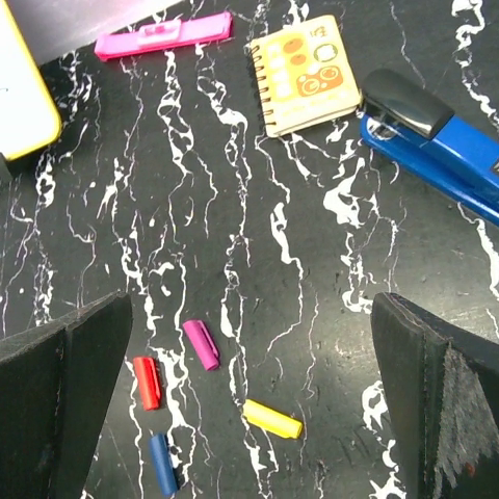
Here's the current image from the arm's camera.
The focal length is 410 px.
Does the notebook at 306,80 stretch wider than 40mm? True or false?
true
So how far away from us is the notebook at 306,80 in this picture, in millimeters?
roughly 351mm
